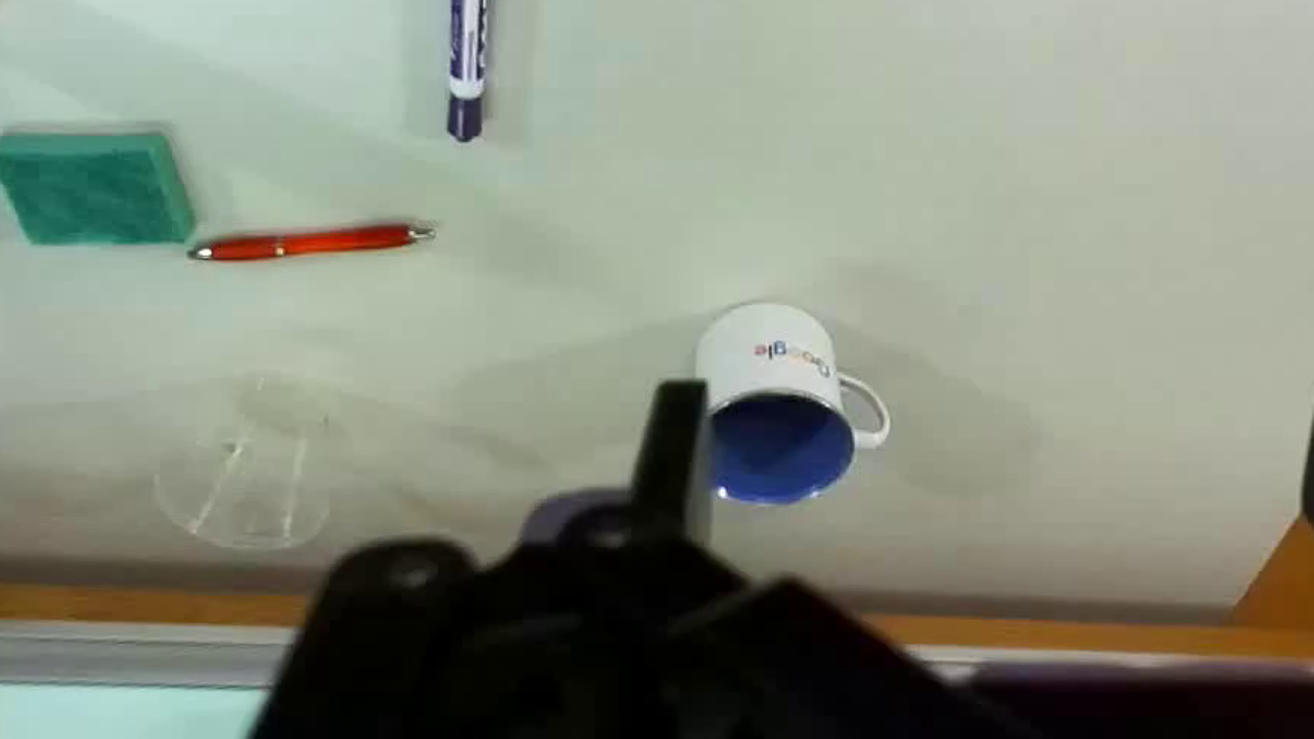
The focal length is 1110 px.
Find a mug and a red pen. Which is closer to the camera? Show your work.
Mug: at (784, 442), depth ~ 70.1 cm
Red pen: at (369, 238), depth ~ 62.6 cm
Compare the depths: 62.6 < 70.1
Closer to the camera: red pen
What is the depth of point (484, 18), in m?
0.55
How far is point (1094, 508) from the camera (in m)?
0.85
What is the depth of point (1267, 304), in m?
0.73
